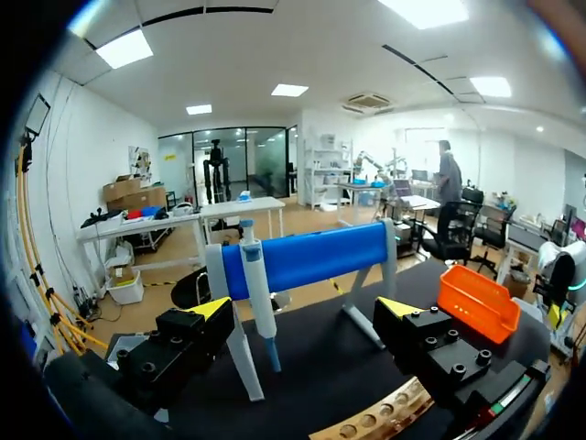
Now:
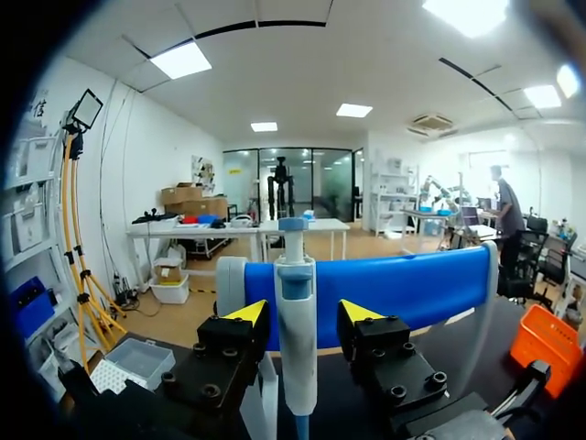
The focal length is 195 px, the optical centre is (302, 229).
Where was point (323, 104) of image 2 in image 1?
[259, 85]
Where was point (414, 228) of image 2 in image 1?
[349, 200]
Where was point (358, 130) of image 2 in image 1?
[292, 108]
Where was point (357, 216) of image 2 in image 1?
[292, 191]
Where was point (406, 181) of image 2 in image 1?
[340, 156]
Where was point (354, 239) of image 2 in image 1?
[291, 213]
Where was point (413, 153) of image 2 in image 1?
[347, 129]
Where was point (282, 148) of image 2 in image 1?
[216, 130]
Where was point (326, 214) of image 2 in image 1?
[261, 192]
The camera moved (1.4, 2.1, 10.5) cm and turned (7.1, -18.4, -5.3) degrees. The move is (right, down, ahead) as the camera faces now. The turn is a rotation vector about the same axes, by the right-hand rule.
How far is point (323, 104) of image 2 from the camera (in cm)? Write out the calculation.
Same point in image 1: (259, 85)
Lens distortion: too large to triangulate
Estimated depth ≈ 293.9 cm
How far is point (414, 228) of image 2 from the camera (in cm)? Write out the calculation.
Same point in image 1: (349, 200)
Lens distortion: too large to triangulate
Estimated depth ≈ 431.8 cm
